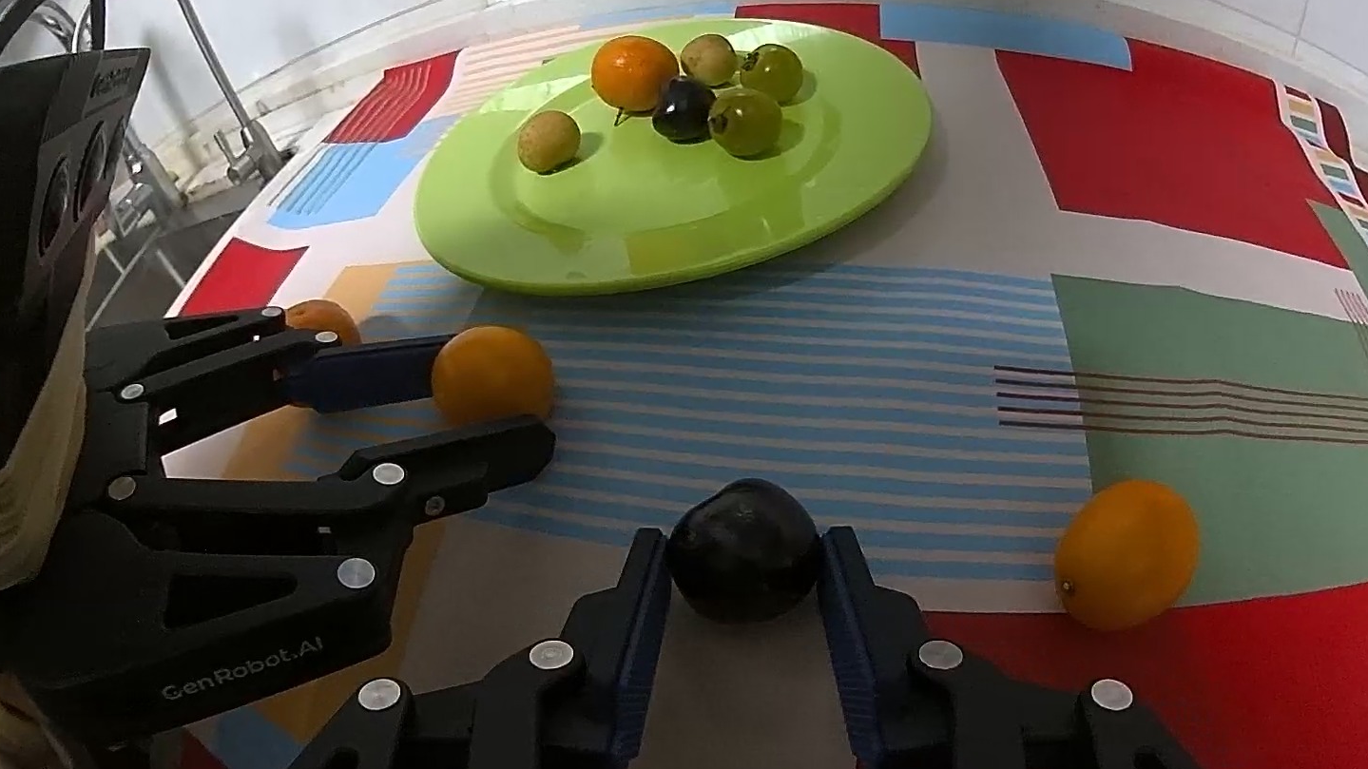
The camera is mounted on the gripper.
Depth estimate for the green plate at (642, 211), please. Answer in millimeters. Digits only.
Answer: 204
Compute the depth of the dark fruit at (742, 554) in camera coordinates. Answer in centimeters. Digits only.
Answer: 10.4
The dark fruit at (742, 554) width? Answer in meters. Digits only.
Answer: 0.029
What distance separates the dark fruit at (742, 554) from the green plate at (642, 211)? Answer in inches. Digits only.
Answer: 5.6
